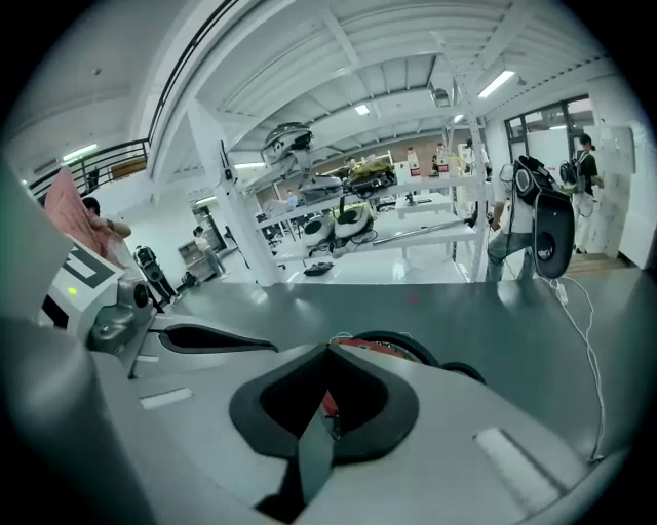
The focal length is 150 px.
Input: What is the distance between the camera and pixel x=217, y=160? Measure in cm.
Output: 117.7 centimeters
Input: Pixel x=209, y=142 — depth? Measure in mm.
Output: 1084 millimeters
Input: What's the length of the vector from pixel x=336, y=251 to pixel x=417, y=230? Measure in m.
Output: 0.660 meters
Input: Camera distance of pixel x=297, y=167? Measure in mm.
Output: 1013 millimeters
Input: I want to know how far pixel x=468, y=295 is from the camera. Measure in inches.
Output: 32.9 inches
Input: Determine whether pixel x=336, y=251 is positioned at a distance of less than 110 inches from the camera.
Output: yes
